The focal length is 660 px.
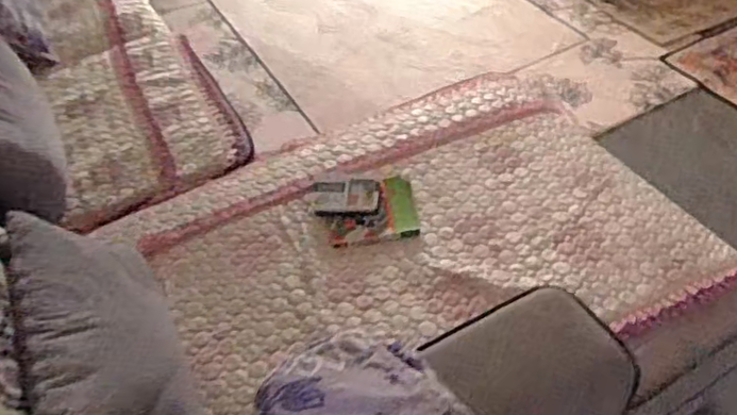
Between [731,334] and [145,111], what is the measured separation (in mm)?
1619

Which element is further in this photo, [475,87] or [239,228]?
[475,87]

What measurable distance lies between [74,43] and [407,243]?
1.576m

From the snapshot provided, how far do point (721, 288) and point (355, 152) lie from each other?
0.954 metres

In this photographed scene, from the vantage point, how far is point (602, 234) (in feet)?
4.887

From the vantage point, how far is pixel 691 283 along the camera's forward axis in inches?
54.05

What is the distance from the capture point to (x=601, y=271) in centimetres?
141.8

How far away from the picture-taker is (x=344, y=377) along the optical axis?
102.6 cm

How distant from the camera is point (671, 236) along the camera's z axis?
4.809 feet

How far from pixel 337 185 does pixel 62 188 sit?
0.670 meters

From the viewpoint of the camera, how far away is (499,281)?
1441mm

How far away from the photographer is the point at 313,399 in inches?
39.68

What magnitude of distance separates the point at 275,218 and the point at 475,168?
52.3 cm

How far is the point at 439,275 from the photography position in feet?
4.820

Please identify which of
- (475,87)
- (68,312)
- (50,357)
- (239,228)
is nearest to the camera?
(50,357)

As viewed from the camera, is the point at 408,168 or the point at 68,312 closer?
the point at 68,312

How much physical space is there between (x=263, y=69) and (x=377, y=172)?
1.309 meters

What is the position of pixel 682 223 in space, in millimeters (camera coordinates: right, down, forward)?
(733, 38, 1490)

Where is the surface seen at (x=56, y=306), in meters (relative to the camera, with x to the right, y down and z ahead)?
(-0.582, 0.188, 1.298)

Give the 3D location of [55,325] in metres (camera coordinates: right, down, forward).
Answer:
(-0.571, 0.217, 1.268)

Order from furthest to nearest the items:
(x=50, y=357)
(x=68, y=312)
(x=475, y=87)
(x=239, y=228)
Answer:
(x=475, y=87) → (x=239, y=228) → (x=68, y=312) → (x=50, y=357)

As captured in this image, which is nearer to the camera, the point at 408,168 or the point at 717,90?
the point at 408,168

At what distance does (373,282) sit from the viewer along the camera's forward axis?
1468 mm
